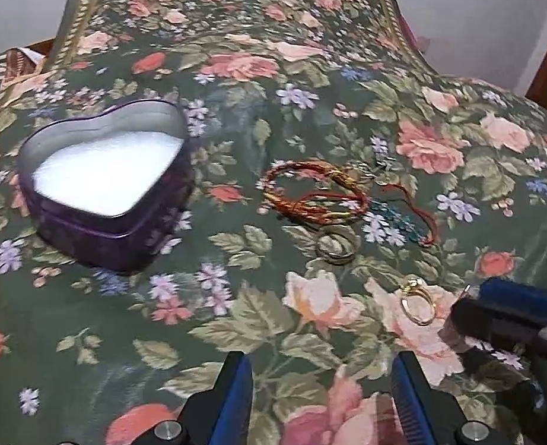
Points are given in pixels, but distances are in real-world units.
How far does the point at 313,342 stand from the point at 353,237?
6.7 centimetres

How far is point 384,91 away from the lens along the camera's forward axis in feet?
0.898

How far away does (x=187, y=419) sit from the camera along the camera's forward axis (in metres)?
0.078

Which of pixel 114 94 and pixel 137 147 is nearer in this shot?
pixel 137 147

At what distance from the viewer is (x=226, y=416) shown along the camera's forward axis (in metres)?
0.081

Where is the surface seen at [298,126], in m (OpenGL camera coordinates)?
(0.016, 0.065, -0.243)

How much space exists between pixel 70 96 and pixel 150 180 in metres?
0.180

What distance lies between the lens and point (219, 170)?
8.71 inches

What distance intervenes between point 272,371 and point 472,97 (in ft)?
0.974

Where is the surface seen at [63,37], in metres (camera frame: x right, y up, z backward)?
(-0.364, 0.322, -0.486)

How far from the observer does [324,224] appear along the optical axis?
7.42 inches

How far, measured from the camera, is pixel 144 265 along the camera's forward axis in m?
0.164

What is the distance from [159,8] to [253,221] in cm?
59.5

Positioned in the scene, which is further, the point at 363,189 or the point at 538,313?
the point at 363,189

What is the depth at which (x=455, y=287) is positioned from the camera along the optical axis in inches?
6.85

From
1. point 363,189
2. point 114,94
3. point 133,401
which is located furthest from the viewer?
point 114,94

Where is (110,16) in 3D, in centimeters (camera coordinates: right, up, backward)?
(-28.3, 35.1, -50.1)

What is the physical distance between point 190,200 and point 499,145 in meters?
0.221

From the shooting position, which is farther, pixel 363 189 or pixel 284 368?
pixel 363 189

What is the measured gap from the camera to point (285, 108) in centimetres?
24.6

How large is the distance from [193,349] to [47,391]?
64mm

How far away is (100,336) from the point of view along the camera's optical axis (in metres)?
0.129

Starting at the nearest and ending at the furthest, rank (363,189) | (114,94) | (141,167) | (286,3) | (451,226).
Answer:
(141,167) < (451,226) < (363,189) < (114,94) < (286,3)
